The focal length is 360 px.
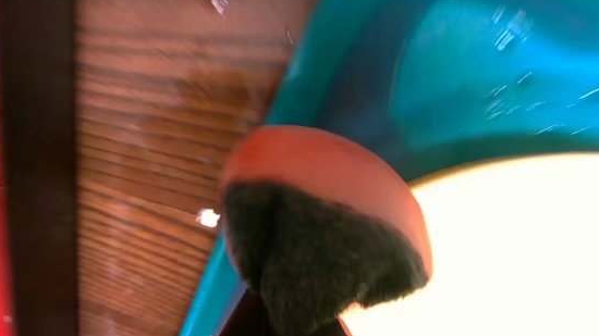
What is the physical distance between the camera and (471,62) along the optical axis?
0.334 feet

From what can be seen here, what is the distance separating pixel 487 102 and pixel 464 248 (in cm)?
5.0

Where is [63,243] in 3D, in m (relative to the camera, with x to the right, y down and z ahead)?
(-0.110, 0.035, 0.159)

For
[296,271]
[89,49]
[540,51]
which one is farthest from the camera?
[89,49]

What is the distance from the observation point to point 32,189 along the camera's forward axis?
0.15 metres

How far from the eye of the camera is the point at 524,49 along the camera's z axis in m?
0.10

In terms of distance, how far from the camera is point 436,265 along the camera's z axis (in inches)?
5.03

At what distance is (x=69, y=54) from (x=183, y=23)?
0.05 metres

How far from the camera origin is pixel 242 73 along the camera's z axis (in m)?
0.12

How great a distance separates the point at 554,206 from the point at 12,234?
21.8cm

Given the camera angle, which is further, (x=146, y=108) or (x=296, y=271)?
(x=146, y=108)

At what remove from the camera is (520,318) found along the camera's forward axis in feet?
0.43

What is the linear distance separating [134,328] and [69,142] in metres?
0.10

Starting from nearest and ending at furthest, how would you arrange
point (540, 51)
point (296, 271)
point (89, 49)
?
point (296, 271), point (540, 51), point (89, 49)

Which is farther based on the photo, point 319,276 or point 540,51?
point 540,51

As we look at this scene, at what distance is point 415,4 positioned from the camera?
9.8 cm

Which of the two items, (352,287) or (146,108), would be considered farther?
(146,108)

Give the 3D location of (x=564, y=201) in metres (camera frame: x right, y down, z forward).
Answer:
(0.082, 0.010, 0.112)

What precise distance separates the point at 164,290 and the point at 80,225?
0.05 m

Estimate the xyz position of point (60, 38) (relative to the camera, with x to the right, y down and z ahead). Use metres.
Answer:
(-0.084, -0.045, 0.119)

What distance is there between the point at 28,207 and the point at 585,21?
209 millimetres

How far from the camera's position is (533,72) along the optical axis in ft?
0.33

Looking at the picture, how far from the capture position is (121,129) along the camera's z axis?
132mm
